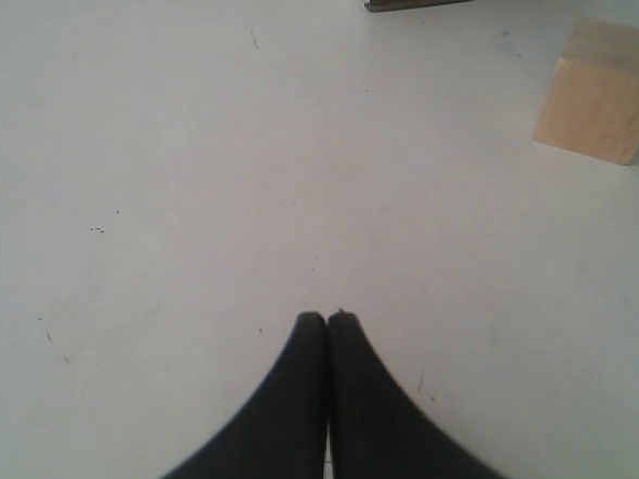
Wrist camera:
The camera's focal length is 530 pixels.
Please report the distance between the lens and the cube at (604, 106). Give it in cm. 29.6cm
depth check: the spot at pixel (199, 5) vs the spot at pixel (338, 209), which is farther The spot at pixel (199, 5)
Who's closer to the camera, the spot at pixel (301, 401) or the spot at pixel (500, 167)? The spot at pixel (301, 401)
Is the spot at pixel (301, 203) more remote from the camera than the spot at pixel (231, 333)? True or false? True
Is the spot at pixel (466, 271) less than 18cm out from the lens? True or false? False
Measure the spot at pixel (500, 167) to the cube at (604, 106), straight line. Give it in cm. 6.4cm
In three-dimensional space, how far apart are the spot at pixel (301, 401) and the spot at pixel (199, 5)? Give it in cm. 45.9cm
